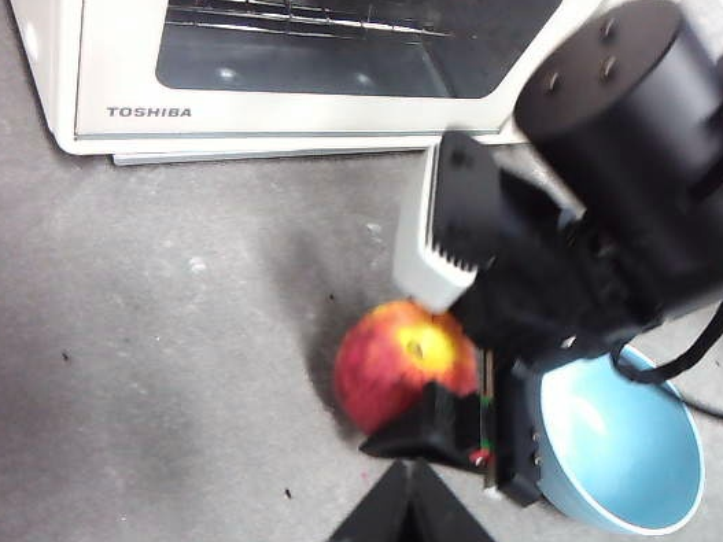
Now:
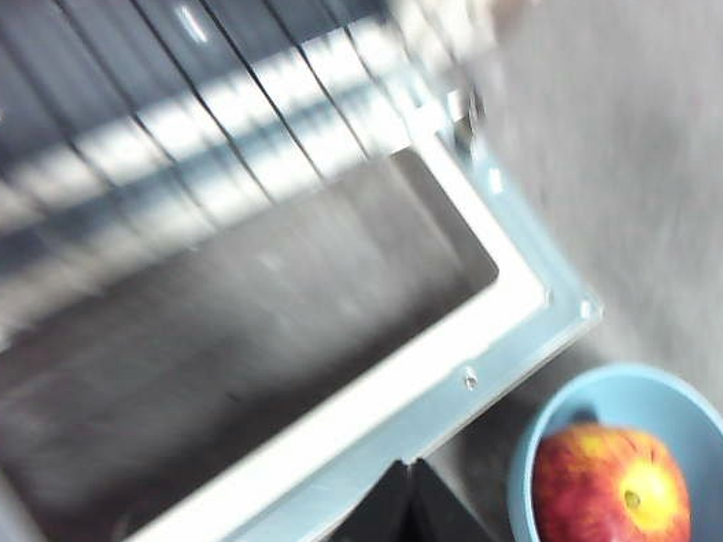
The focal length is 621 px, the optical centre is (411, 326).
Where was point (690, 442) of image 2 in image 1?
[660, 418]
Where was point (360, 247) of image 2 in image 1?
hidden
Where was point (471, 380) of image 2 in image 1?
hidden
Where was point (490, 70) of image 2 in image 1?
[537, 165]
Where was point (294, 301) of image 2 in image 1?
[386, 253]
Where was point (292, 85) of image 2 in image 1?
[422, 113]
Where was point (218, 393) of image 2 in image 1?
[326, 291]
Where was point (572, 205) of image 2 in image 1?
hidden
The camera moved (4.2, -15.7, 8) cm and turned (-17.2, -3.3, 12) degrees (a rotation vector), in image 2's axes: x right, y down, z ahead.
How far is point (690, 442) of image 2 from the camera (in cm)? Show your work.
Match in image 1: (660, 418)
Lens distortion: small
Corrected for the turn = (660, 418) rotated by (17.2, 3.3, -12) degrees = (701, 171)
Parallax in y = 171 - 442 = -271 px
Pixels from centre = 171 - 326 = -155 px
Depth = (focal length * move down - pixels from centre * move ahead) / parallax = (621 * (-15.7) - (-155) * 8) / (-271) = (-9749.7 - (-1240)) / (-271) = -8509.7 / (-271) = 31.4 cm
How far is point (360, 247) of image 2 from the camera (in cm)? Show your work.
Match in image 1: hidden, so can't triangulate
Estimated depth ~ 33.1 cm
